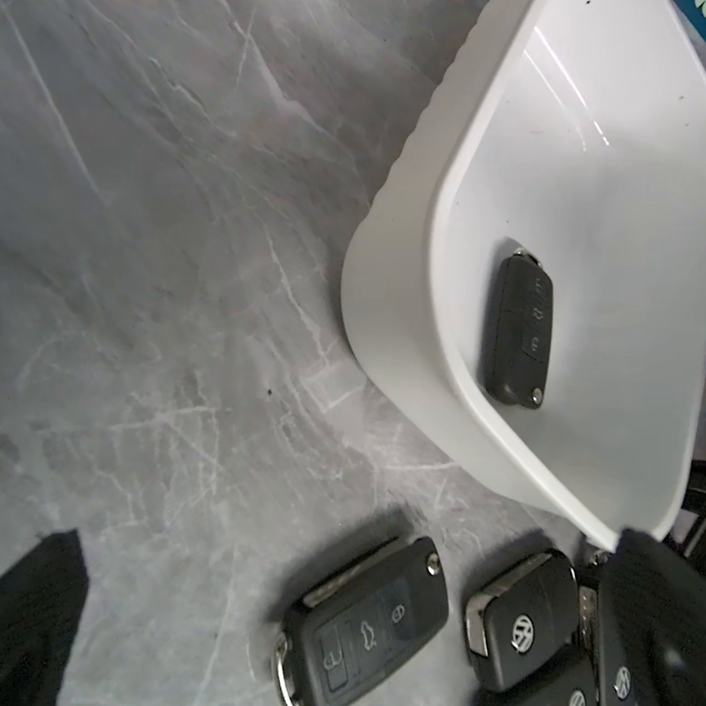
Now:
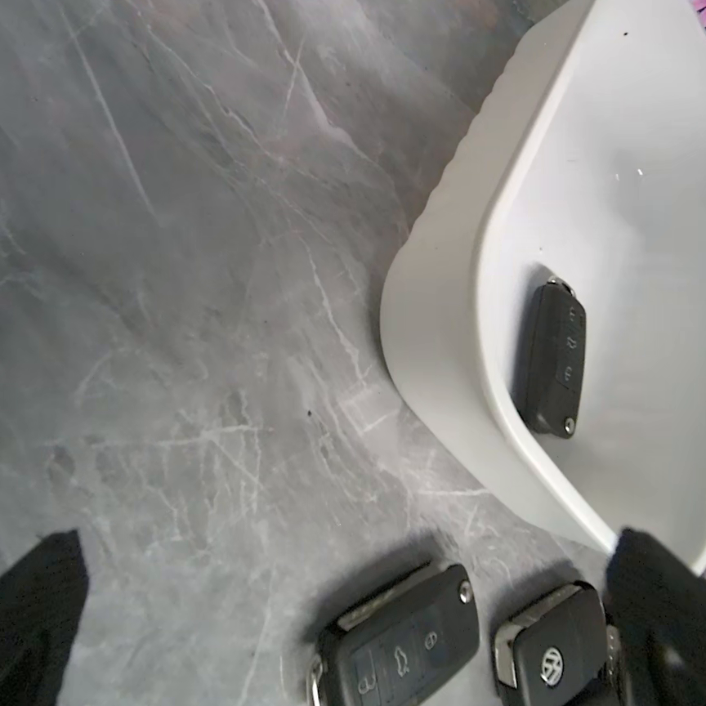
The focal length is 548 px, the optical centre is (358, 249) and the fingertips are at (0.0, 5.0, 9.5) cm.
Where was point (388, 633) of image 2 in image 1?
[354, 608]
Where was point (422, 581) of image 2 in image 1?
[390, 555]
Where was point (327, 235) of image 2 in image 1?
[284, 211]
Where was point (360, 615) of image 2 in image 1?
[326, 592]
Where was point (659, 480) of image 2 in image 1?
[624, 449]
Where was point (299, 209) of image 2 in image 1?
[254, 185]
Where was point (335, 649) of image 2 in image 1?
[300, 626]
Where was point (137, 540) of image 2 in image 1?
[89, 526]
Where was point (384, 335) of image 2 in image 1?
[345, 311]
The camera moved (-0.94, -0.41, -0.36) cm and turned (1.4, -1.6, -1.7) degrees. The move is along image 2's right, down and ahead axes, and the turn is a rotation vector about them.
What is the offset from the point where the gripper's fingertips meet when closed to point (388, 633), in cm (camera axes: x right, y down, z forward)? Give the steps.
In image 1: (354, 608)
Lens distortion: small
Without the rotation = (354, 608) rotated by (-1.4, 1.6, 1.7) degrees = (358, 627)
Shift in x = 358 − 388 = -30 px
Pixels from centre = 358 − 358 = 0 px
Depth = (focal length × move right − pixels from centre × move ahead) / shift = (548 × (-0.94) − 0 × (-0.36)) / (-30) = (-515.12 − 0) / (-30) = -515.12 / (-30) = 17.2 cm
Right of the camera ≈ 1.0 cm
Down from the camera ≈ 11.3 cm
Offset = (right, down, depth) − fingertips = (1.0, 11.3, 17.2) − (0.0, 5.0, 9.5) = (1.0, 6.3, 7.7) cm
Between the fingers? no
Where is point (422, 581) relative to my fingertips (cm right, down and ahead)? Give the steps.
In image 1: (390, 555)
Lens distortion: small
Without the rotation = (390, 555) rotated by (-1.4, 1.6, 1.7) degrees = (396, 574)
Shift in x = 396 − 422 = -26 px
Pixels from centre = 396 − 358 = 38 px
Depth = (focal length × move right − pixels from centre × move ahead) / shift = (548 × (-0.94) − 38 × (-0.36)) / (-26) = (-515.12 − (-13.68)) / (-26) = -501.44 / (-26) = 19.3 cm
Right of the camera ≈ 2.3 cm
Down from the camera ≈ 11.0 cm
Offset = (right, down, depth) − fingertips = (2.3, 11.0, 19.3) − (0.0, 5.0, 9.5) = (2.3, 6.0, 9.8) cm
Between the fingers? no
